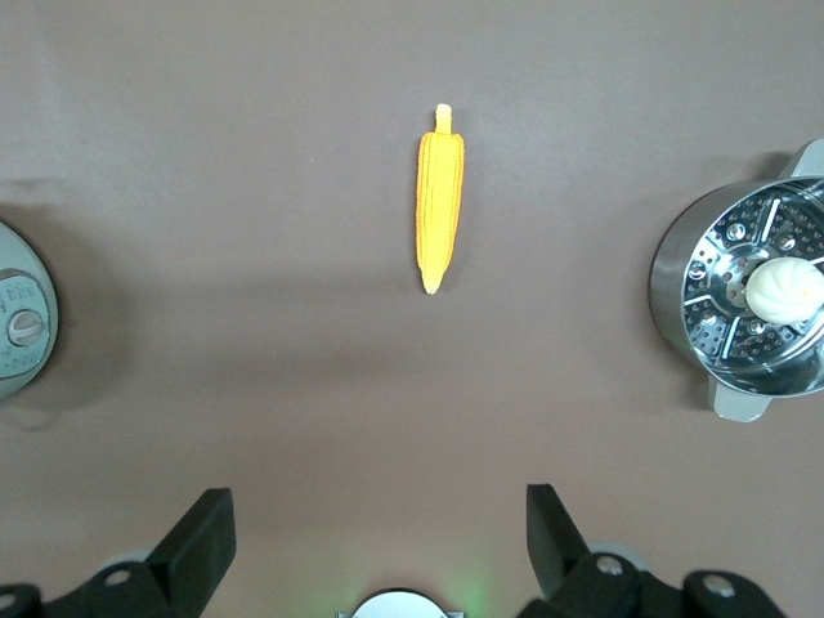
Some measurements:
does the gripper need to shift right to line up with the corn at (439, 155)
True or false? true
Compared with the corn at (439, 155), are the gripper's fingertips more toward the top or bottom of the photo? bottom
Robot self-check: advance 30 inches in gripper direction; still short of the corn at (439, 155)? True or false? false
